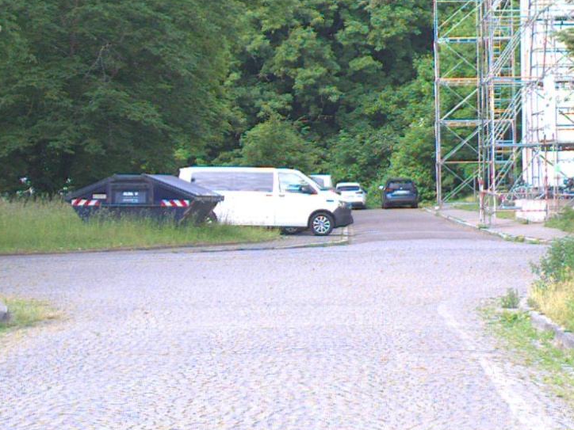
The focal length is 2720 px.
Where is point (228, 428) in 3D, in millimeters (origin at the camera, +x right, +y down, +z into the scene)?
(-339, 1236, 15811)

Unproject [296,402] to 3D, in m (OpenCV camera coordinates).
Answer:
(0.06, 1.20, 17.52)

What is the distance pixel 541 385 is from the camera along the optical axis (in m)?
19.8

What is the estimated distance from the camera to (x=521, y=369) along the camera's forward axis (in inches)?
830

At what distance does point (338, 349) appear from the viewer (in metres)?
23.7

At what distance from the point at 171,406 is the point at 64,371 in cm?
381

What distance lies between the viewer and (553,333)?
2631 cm

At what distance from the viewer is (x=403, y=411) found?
1719cm

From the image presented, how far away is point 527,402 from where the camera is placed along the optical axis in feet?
59.8

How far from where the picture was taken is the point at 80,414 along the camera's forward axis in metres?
16.9

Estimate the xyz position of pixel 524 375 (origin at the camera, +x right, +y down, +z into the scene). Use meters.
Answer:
(1.81, 1.22, 20.70)

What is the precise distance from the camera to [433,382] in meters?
19.7

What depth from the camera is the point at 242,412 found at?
16923 millimetres
